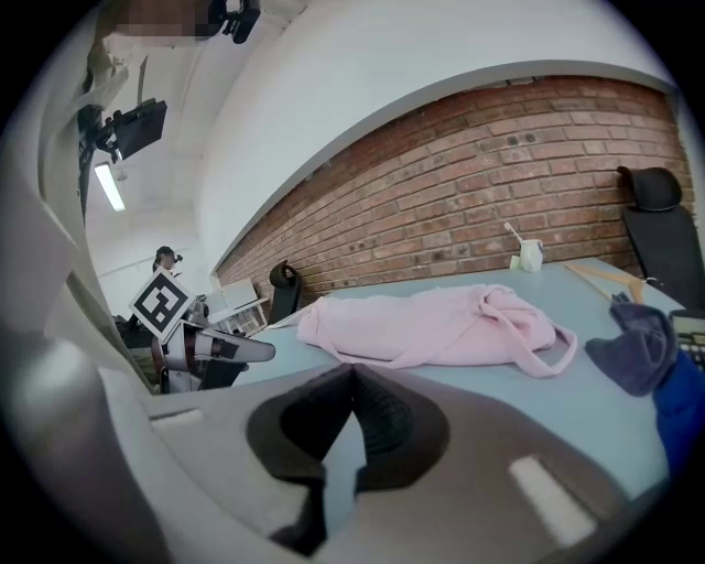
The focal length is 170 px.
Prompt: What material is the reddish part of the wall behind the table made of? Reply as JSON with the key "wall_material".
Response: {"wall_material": "brick"}

Prompt: I want to know how far the pink garment at (x=430, y=325) is from the camera. Measure in inches.
Response: 9.7 inches

Prompt: Which is at less depth: the surface at (x=266, y=332) or the surface at (x=217, y=198)?
Response: the surface at (x=266, y=332)

Prompt: What's the camera's distance to the surface at (x=402, y=383) in inches?
Response: 2.9 inches

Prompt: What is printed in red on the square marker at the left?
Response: The marker's pattern is black and white.

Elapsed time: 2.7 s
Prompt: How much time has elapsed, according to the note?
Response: The elapsed time is 2.7 seconds.

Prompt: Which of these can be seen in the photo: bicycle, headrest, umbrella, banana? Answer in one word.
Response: Headrest

